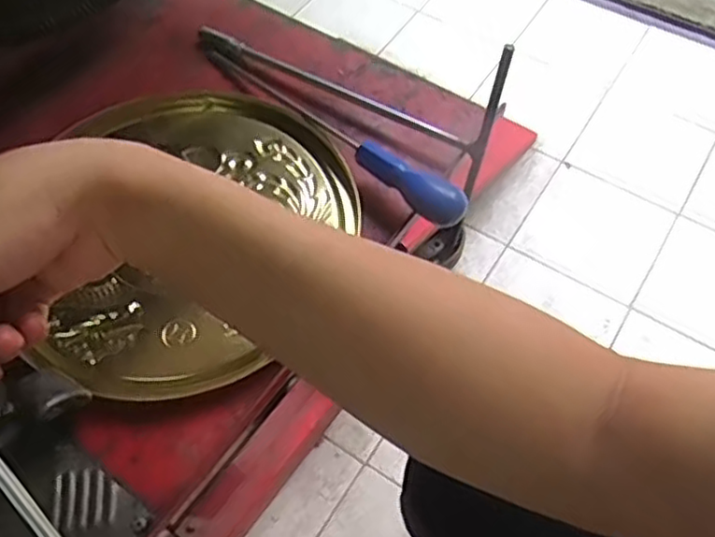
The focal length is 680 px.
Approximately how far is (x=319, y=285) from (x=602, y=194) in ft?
2.91

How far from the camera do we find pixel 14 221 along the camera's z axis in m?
0.26

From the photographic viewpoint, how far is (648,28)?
120.1cm

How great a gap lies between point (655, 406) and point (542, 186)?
830 millimetres

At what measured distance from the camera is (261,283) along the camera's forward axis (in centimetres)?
28.5

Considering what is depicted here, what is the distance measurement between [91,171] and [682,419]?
24.6cm

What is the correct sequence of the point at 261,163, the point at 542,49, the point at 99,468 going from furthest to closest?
1. the point at 542,49
2. the point at 261,163
3. the point at 99,468

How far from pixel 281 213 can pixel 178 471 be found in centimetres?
19.5

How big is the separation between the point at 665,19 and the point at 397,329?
47.55 inches

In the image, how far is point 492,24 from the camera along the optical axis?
3.955 ft

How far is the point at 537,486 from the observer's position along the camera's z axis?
0.30 metres

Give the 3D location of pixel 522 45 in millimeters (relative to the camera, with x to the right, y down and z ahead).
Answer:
(288, -388, 1186)

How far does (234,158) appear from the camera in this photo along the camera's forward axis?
52.1 cm

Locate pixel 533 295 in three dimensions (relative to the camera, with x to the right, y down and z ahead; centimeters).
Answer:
(25.9, 3.9, 100.7)

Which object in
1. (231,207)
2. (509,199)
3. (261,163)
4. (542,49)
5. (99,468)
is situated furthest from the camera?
(542,49)

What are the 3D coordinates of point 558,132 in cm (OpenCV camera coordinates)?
(32.1, -21.8, 109.2)

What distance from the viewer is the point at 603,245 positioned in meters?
1.02

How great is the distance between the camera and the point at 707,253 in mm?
1021

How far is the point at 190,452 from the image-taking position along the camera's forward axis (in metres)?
0.41

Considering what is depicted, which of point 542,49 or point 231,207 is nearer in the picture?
point 231,207

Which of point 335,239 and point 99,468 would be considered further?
point 99,468

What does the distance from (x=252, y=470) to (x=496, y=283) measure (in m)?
0.44

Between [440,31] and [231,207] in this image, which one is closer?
[231,207]
